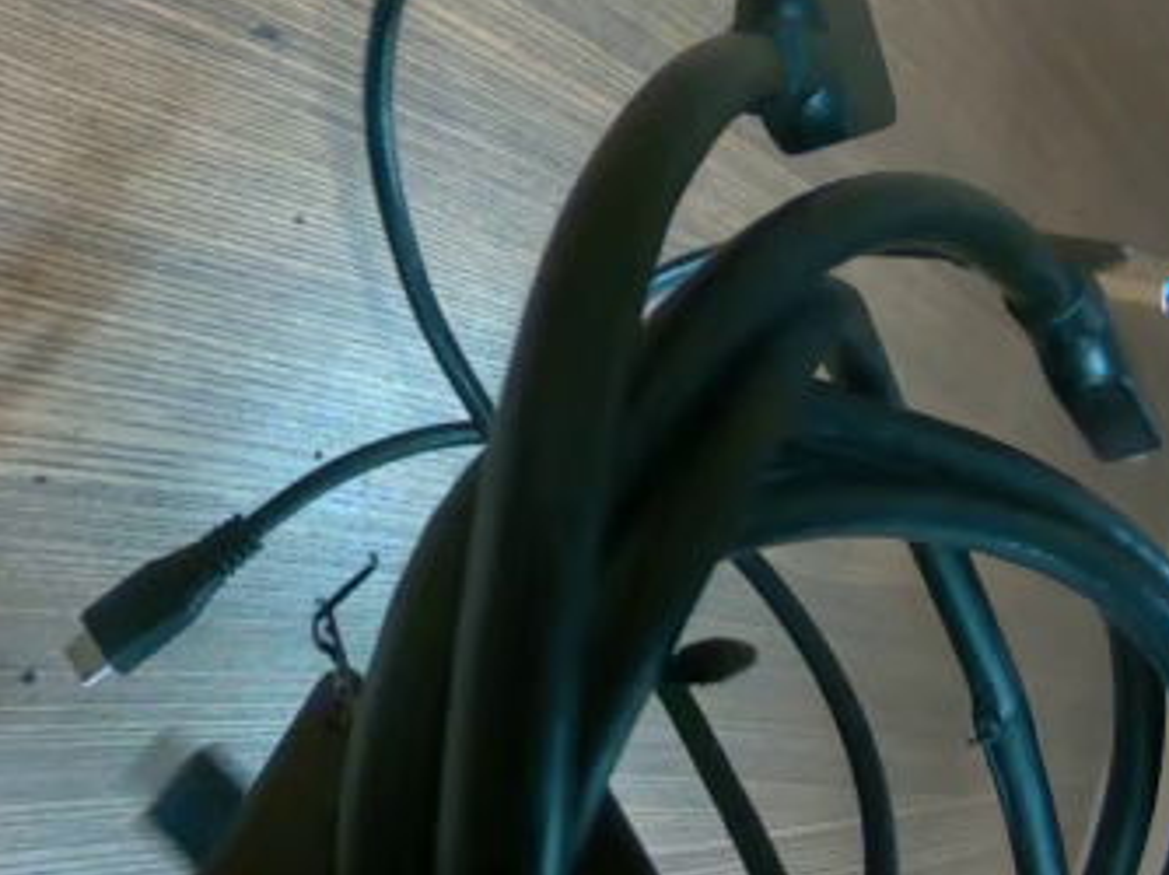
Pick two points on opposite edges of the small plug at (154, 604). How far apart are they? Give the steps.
Real size ≈ 5.3 cm
Endpoints: (73, 667), (251, 530)
Size in pixels = sqrt((251 - 73)^2 + (667 - 530)^2) = 225 px
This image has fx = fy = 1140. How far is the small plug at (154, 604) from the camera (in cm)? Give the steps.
Depth = focal length * real size / size in pixels = 1140 * 5.3 / 225 = 26.9 cm
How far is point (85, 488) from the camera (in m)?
0.26
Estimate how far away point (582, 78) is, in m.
0.35
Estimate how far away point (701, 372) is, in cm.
8.1
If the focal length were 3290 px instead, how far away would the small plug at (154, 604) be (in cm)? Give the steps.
Depth = focal length * real size / size in pixels = 3290 * 5.3 / 225 = 77.5 cm
